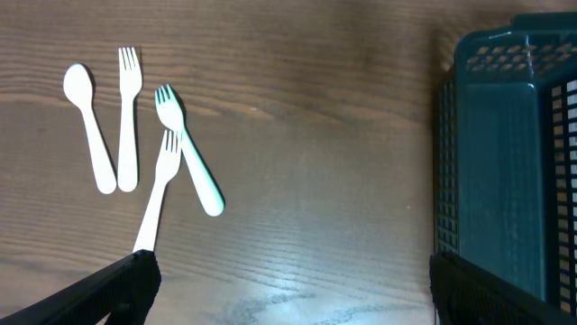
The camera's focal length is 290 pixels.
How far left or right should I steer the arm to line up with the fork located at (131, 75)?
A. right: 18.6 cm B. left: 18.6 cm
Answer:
B
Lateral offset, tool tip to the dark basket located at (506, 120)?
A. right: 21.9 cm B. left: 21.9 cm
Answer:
A
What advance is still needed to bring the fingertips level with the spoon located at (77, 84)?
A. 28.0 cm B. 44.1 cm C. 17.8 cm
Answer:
A
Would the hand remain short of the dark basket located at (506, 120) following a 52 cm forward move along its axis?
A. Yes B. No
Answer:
B
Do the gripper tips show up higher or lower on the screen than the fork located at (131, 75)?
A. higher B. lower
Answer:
B
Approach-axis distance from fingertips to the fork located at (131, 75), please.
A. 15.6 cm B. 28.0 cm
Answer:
B
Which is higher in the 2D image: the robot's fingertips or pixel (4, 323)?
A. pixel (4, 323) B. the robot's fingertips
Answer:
B
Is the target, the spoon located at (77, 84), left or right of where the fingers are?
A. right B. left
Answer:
B
